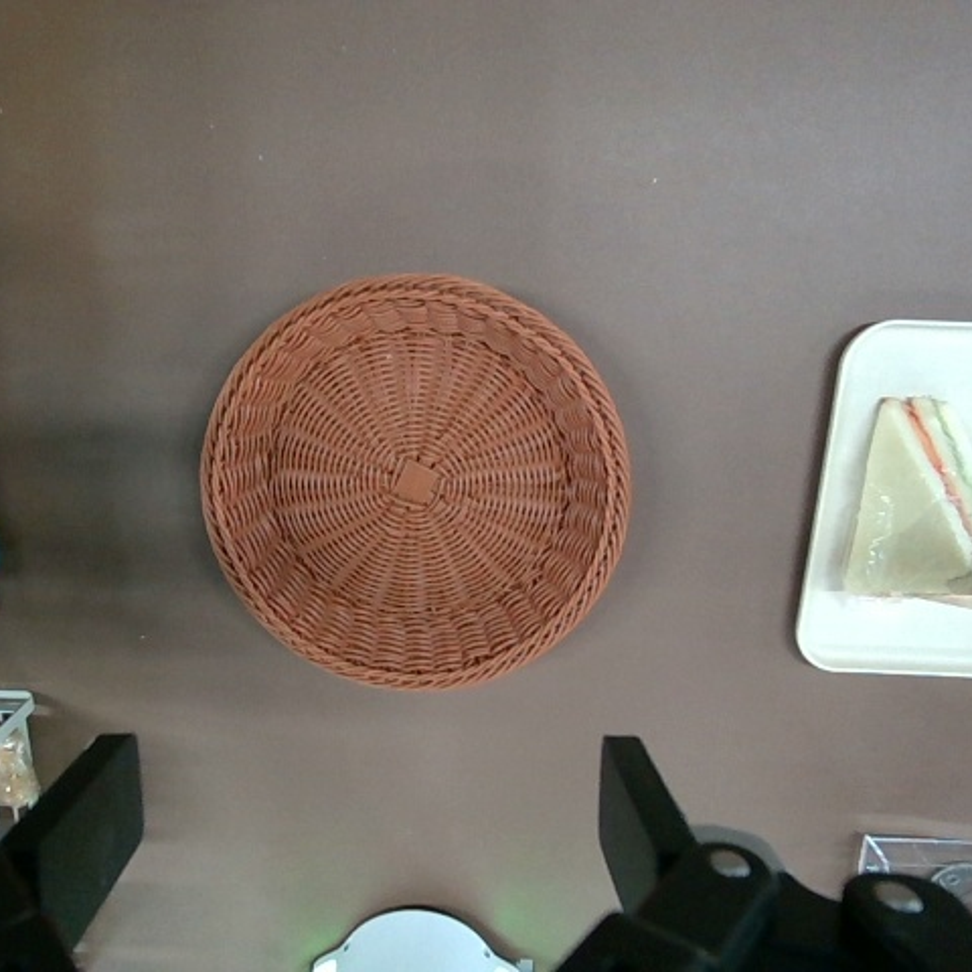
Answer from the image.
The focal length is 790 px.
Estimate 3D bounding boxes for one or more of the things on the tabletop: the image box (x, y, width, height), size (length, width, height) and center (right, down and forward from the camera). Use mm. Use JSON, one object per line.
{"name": "round wicker basket", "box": [200, 275, 430, 413], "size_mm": [284, 282, 55], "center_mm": [-51, 0, 557]}

